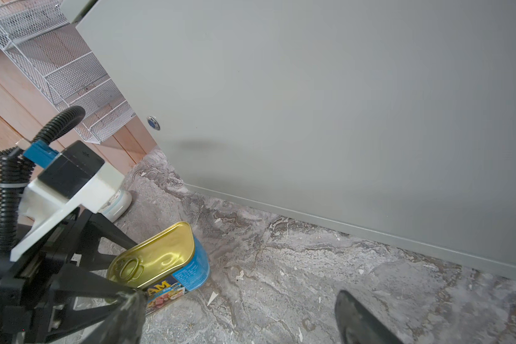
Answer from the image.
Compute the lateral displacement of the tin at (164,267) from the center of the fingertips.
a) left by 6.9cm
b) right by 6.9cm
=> a) left by 6.9cm
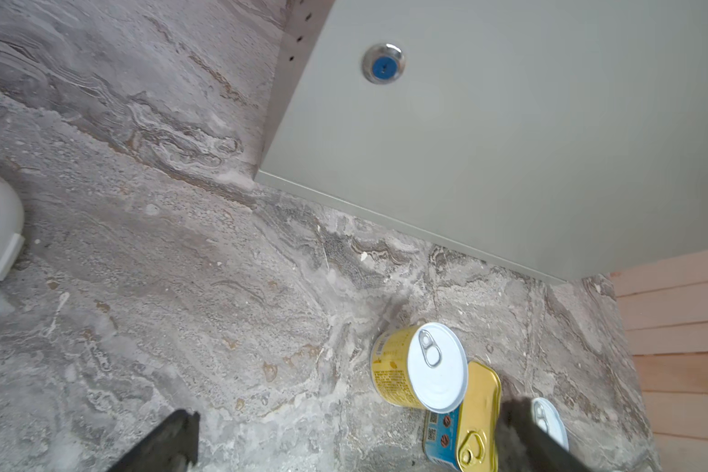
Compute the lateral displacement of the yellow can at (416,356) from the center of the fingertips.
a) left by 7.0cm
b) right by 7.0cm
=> b) right by 7.0cm
